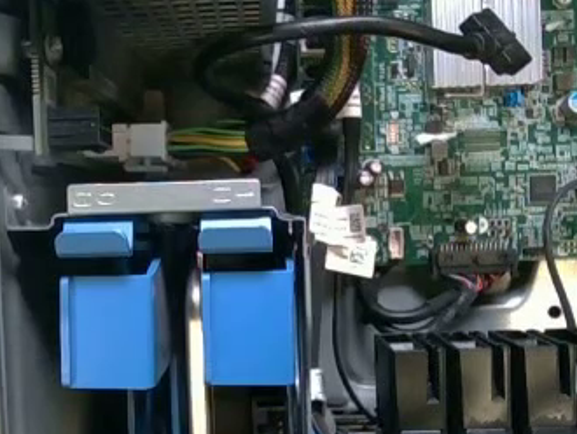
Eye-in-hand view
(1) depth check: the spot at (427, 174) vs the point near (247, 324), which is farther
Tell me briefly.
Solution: Farther: the spot at (427, 174)
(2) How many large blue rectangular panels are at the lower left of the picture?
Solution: There are two large blue rectangular panels.
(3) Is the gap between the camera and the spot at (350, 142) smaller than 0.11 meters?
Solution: nope
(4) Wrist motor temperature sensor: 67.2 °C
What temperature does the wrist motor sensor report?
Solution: 67.2 °C
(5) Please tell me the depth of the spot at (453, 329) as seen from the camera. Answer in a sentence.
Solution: The camera is 0.300 meters from the spot at (453, 329).
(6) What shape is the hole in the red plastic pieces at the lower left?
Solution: Those plastic pieces are blue, not red.
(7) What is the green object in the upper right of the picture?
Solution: It is a green circuit board covered in electronic components.
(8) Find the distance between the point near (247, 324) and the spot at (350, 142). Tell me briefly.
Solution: Best guess: 0.105 meters.
